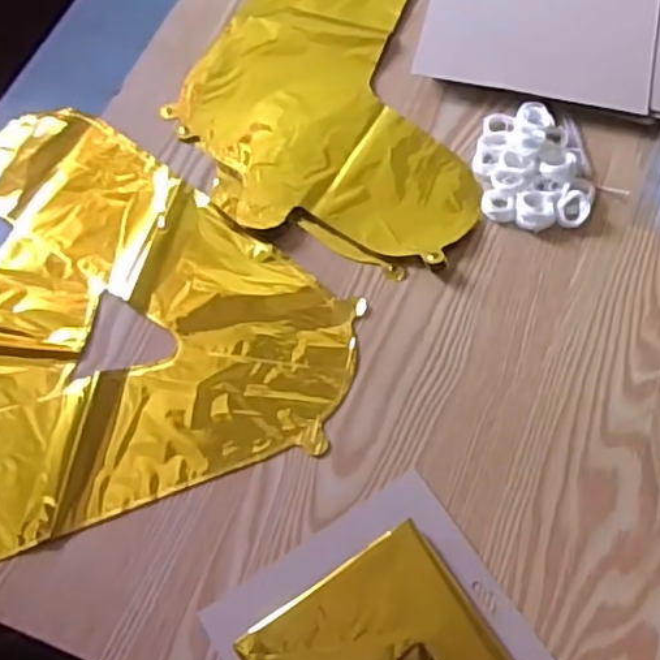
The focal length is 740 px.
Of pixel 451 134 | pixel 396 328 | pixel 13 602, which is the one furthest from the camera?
pixel 451 134

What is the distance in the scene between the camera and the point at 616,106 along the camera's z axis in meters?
0.602

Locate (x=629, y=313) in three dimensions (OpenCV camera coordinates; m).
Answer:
(0.221, -0.012, 0.529)

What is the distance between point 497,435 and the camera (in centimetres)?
49.3

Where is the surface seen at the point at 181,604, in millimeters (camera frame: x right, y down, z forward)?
(-92, 173, 459)

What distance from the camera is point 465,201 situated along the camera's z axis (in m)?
0.574

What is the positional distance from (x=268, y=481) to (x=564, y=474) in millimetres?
198

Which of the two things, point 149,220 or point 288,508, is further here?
point 149,220

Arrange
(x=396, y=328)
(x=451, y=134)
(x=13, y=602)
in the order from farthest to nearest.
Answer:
(x=451, y=134), (x=396, y=328), (x=13, y=602)

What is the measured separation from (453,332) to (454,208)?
10.4 centimetres

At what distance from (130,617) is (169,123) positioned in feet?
1.271

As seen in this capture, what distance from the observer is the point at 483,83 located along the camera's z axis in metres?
0.622

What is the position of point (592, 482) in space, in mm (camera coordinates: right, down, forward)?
(176, 102, 473)

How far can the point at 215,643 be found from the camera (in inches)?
17.46

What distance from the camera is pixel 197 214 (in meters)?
0.582

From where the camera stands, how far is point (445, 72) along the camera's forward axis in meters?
0.627

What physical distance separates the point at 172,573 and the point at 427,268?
0.277m

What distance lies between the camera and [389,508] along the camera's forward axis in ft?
1.557

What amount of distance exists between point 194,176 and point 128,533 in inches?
11.08

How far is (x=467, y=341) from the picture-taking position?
1.725 feet

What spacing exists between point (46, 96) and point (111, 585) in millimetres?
464

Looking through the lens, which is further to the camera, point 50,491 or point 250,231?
point 250,231

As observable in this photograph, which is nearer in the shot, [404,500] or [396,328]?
[404,500]
